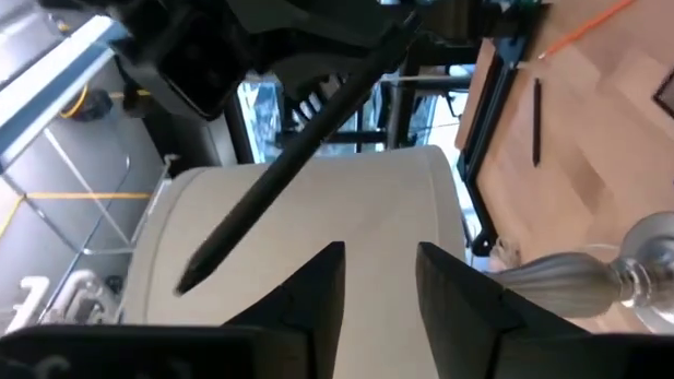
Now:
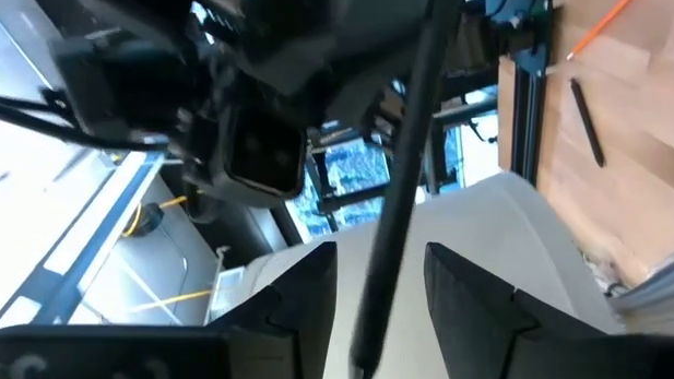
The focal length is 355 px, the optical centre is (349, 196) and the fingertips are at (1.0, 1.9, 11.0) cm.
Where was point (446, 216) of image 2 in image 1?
[365, 175]
